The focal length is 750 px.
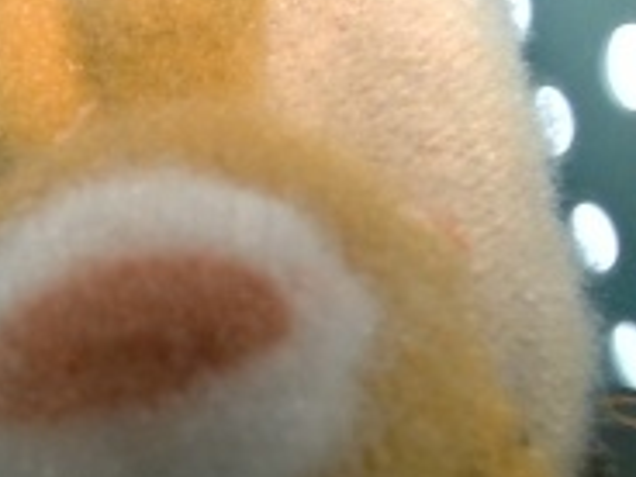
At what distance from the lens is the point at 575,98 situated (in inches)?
3.77

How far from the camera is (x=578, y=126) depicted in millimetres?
97

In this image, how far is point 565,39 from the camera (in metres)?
0.095

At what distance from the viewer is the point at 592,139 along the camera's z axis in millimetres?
95

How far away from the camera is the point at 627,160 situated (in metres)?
0.091

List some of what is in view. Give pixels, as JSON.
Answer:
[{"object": "fuzzy orange-and-cream plush toy", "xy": [202, 343]}]

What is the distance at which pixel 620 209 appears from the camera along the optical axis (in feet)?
0.307
